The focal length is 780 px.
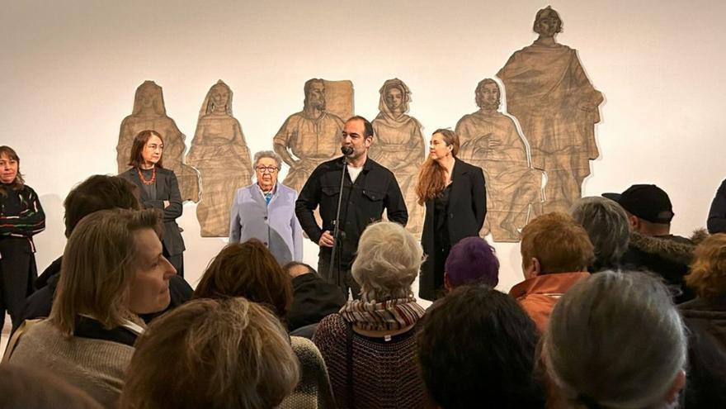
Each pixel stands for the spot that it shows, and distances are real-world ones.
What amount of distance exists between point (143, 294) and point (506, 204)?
19.9 ft

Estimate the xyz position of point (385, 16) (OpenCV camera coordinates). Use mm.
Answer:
(241, -1997, 8320)

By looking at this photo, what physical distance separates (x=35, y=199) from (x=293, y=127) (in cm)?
269

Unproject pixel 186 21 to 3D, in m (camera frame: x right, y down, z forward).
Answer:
(-1.98, -2.05, 8.77)

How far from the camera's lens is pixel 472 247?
3635mm

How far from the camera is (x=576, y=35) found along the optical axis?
25.9 feet

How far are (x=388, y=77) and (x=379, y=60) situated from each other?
199 mm

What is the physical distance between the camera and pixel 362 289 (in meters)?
2.97

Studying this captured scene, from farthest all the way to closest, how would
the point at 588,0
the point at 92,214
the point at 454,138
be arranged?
1. the point at 588,0
2. the point at 454,138
3. the point at 92,214

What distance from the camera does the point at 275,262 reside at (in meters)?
2.66

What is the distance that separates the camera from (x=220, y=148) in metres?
8.62

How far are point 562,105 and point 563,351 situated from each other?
22.3 ft

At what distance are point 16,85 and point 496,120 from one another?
5.50 m

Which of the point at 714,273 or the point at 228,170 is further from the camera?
the point at 228,170

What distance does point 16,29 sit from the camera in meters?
9.08

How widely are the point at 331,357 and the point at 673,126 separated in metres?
5.95

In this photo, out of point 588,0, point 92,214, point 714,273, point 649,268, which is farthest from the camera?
point 588,0

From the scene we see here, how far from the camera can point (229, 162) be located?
8602 millimetres

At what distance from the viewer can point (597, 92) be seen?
7828 mm

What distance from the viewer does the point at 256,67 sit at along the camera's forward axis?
860 cm

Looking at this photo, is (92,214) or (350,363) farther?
(350,363)

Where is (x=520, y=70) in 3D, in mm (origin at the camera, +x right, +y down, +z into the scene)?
(1619, -1369, 8031)

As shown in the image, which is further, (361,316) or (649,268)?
(649,268)
